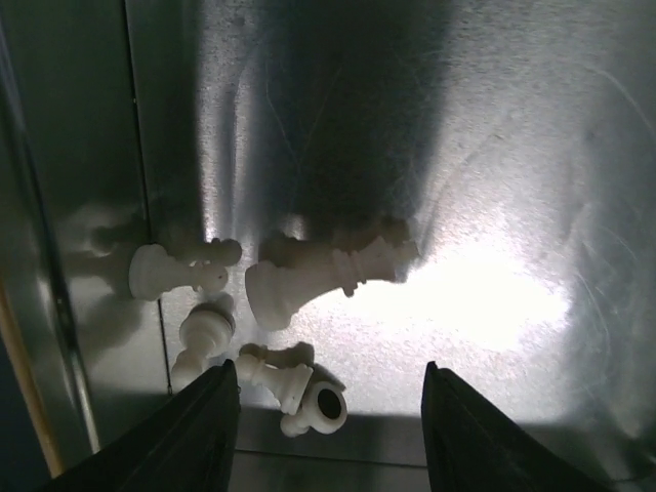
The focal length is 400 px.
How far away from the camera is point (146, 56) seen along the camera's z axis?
0.098m

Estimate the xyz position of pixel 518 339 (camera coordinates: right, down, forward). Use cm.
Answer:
(6.0, 2.9, 12.7)

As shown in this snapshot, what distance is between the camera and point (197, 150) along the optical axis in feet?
0.351

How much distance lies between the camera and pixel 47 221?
7.7cm

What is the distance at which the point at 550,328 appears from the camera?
0.410 ft

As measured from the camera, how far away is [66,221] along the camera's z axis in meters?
0.082

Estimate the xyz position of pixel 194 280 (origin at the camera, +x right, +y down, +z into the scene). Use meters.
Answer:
(-0.038, 0.009, 0.112)

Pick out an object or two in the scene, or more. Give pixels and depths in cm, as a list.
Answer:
- fallen pawn (282, 381): 12.8 cm

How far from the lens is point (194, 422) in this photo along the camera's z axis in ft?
0.218

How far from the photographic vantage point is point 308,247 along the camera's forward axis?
117 millimetres

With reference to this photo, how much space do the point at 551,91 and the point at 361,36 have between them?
0.049 m

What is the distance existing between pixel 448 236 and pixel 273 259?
0.168 ft

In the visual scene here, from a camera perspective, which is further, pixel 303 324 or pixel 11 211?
pixel 303 324

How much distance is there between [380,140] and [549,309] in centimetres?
7.4

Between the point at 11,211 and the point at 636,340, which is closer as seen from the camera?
the point at 11,211

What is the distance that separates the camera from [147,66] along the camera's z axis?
0.323 feet

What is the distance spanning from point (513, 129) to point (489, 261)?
37mm

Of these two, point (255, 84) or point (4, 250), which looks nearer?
point (4, 250)
